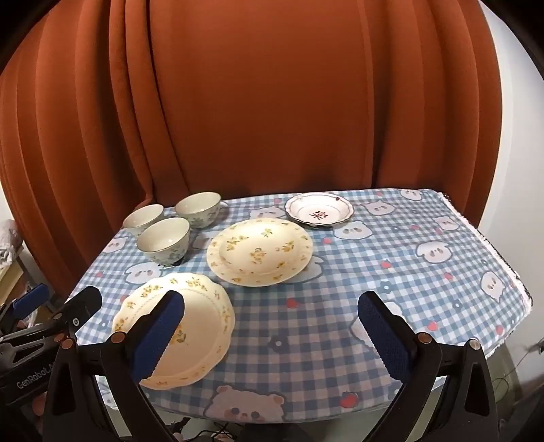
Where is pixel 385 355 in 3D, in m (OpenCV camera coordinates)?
(0.050, 0.053, 0.070)

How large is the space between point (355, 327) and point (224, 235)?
1.028 feet

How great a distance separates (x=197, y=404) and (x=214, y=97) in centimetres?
65.5

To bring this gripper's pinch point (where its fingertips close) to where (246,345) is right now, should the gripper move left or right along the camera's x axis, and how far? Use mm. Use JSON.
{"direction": "left", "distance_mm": 36}

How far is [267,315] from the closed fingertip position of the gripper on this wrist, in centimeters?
20.4

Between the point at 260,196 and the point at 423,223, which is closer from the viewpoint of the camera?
the point at 423,223

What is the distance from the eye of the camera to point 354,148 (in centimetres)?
56.0

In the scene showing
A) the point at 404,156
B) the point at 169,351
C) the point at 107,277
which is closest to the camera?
the point at 169,351

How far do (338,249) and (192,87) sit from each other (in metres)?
0.561

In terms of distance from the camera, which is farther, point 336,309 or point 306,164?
point 306,164

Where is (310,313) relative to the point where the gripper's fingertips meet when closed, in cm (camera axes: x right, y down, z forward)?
(6.1, 8.8, 17.6)

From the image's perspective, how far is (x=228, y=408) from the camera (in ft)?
0.619

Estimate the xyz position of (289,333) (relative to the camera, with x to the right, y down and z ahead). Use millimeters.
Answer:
(28, 146, 281)

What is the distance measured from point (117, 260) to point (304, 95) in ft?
2.192

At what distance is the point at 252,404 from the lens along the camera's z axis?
19.4 centimetres

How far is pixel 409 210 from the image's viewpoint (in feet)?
1.750

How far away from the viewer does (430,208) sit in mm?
540

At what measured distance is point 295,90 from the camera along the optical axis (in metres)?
0.463

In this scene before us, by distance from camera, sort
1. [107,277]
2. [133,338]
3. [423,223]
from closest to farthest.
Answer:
[133,338] < [107,277] < [423,223]

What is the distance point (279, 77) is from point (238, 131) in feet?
0.641

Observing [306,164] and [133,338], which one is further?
[306,164]

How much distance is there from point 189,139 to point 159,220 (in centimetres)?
25.2

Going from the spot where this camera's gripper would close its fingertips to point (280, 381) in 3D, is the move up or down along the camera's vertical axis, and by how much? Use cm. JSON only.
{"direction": "down", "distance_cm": 15.3}

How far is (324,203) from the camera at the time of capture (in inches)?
22.50

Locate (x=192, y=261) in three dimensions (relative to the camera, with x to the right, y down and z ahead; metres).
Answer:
(-0.169, 0.060, 0.429)

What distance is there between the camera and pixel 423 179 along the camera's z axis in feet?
2.024

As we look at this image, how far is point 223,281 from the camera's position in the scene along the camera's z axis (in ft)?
1.237
